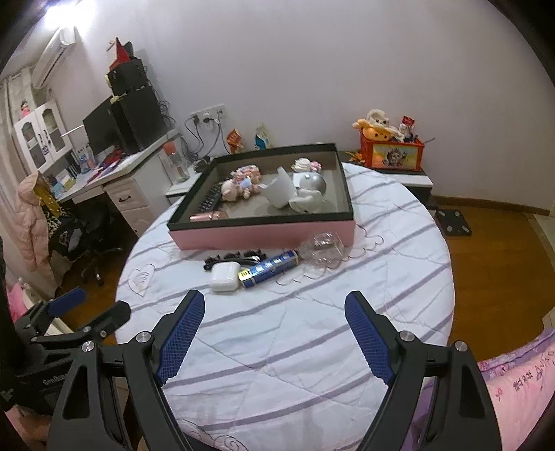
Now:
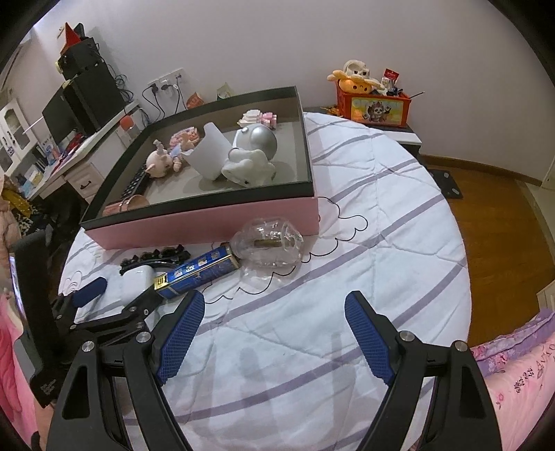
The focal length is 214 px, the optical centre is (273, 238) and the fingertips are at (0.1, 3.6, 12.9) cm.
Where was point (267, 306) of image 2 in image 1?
[324, 285]
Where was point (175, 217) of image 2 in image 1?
[255, 228]
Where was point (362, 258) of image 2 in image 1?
[380, 259]
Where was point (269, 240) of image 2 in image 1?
[325, 246]
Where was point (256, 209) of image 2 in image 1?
[315, 226]
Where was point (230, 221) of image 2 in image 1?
[297, 233]
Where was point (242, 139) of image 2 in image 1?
[305, 182]
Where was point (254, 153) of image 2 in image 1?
[315, 193]
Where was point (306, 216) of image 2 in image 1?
[347, 234]
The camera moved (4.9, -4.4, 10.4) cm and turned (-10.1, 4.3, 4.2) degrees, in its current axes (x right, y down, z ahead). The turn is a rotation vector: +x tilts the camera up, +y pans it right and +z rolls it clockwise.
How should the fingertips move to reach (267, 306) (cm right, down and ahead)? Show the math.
In image 1: (324, 285)
Lens distortion: small
Corrected for the turn = (324, 285) rotated by (10.1, -4.3, -4.2) degrees = (308, 243)
Shift in y = 243 - 306 = -63 px
Pixels from centre = 243 - 238 = 5 px
Depth = (focal length * move down - pixels from centre * move ahead) / shift = (214 * (-4.4) - 5 * 10.4) / (-63) = (-941.6 - 52) / (-63) = -993.6 / (-63) = 15.8 cm
Right of the camera ~ -0.4 cm
Down from the camera ~ 5.2 cm
Offset = (right, down, depth) - fingertips = (-0.4, 5.2, 15.8) - (0.1, 3.6, 12.9) = (-0.5, 1.6, 2.9) cm
If I closed now, would that point be between the fingertips? no
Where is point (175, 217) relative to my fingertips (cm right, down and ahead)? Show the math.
In image 1: (255, 228)
Lens distortion: too large to triangulate
Estimated depth ~ 17.0 cm
Right of the camera ~ -8.4 cm
Down from the camera ~ -1.8 cm
Offset = (right, down, depth) - fingertips = (-8.4, -1.8, 17.0) - (0.1, 3.6, 12.9) = (-8.5, -5.4, 4.1) cm
If I closed now, would that point be between the fingertips? no
